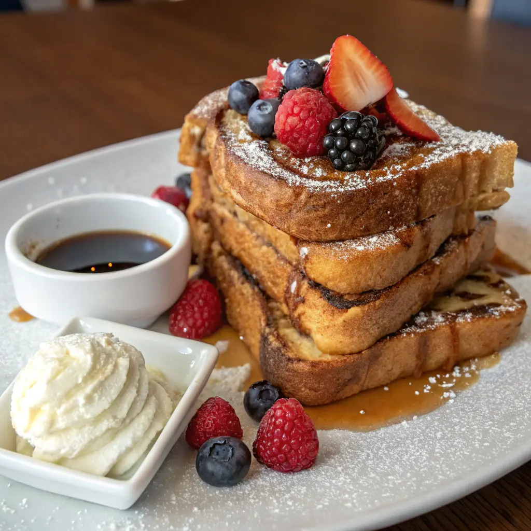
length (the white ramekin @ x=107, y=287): 6.9 centimetres.
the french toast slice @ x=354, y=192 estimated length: 11.8 centimetres.
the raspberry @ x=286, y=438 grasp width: 2.0 centimetres.
